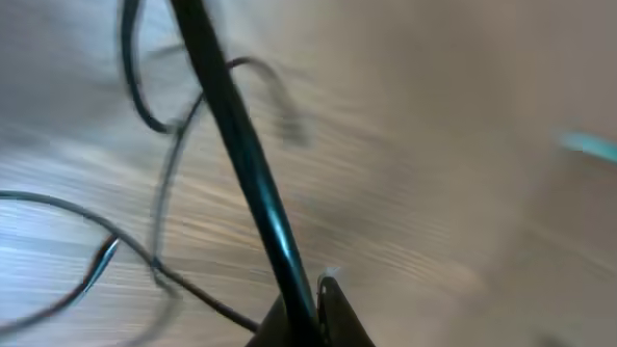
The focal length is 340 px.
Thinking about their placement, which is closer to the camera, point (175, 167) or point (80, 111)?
point (80, 111)

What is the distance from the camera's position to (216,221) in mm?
295

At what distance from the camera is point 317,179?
0.340 meters

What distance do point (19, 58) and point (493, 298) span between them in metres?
0.945

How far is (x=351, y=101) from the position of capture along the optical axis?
1.049 ft

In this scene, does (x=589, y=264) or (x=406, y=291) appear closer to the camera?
(x=406, y=291)

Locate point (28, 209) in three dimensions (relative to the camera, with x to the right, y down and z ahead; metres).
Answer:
(-0.174, 0.022, 0.213)

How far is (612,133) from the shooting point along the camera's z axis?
66.3 cm

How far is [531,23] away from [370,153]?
11.46 inches

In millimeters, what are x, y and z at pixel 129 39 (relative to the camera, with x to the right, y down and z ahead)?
(-107, -80, 204)

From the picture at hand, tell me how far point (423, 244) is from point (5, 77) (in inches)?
20.36

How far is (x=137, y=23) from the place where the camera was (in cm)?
20.2

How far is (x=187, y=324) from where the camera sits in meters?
0.329

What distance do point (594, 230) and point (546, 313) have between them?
0.214m

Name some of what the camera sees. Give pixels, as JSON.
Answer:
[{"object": "cable", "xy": [243, 162]}]

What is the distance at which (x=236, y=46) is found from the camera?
0.785 feet

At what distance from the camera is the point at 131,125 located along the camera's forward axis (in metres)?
0.225

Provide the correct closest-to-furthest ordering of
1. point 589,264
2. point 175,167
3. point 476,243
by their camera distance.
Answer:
1. point 175,167
2. point 476,243
3. point 589,264
